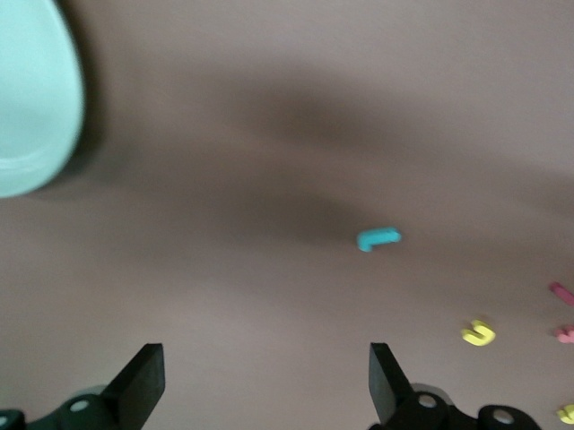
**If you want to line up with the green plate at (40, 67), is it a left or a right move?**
Left.

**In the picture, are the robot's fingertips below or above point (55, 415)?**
Above.

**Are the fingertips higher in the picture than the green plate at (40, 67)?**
No.

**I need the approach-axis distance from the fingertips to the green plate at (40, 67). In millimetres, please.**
Around 83 millimetres.

